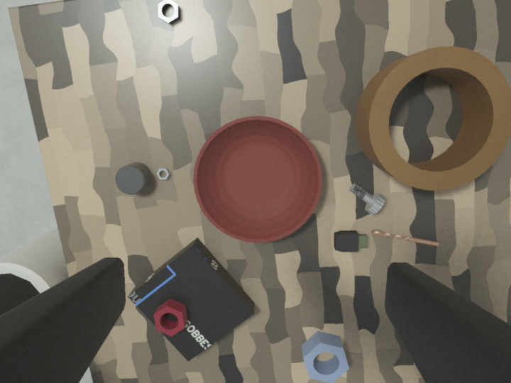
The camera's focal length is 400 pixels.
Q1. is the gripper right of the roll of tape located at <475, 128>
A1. Nope

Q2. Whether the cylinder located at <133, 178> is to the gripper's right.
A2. Nope

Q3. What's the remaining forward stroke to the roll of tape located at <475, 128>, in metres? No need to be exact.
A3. Approx. 0.20 metres

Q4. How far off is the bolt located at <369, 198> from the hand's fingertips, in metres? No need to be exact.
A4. Approx. 0.24 metres

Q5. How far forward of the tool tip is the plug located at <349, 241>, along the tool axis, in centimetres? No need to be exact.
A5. Approx. 22 centimetres

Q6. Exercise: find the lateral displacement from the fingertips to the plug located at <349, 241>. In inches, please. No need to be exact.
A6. 3 inches right

